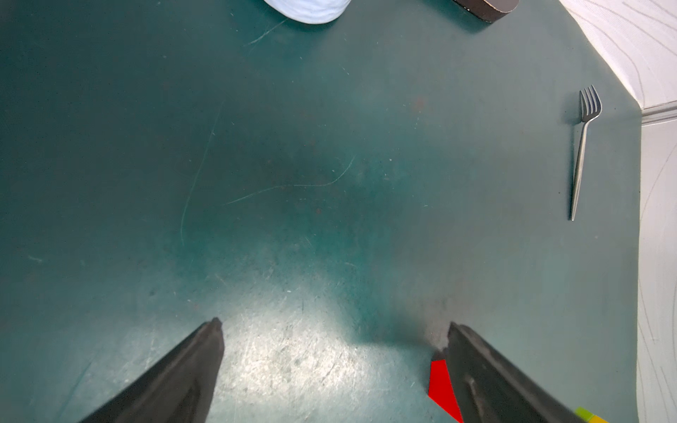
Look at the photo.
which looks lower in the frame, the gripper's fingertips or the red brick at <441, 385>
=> the red brick at <441, 385>
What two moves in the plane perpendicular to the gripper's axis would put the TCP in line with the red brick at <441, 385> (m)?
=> right by 0.100 meters, down by 0.155 meters
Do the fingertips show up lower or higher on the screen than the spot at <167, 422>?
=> higher
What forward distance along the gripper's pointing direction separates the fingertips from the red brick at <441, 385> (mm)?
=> 66 millimeters
